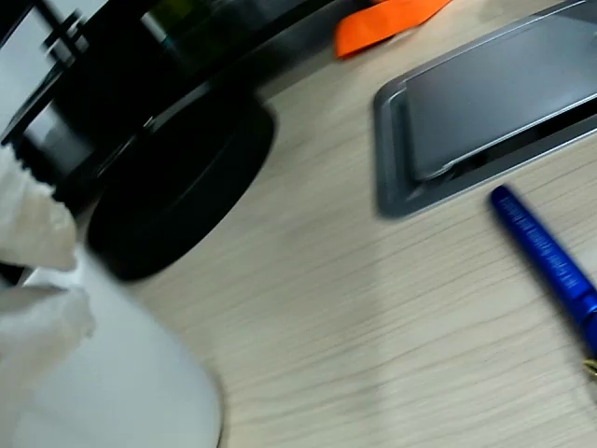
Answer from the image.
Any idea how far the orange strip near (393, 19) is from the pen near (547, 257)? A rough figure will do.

24 centimetres

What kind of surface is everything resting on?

A light wood-grain tabletop

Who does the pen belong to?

I can't tell from the photo who owns it.

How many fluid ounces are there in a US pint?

There are 16 US fluid ounces in a US pint.

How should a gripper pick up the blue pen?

Gently, across the middle of its barrel

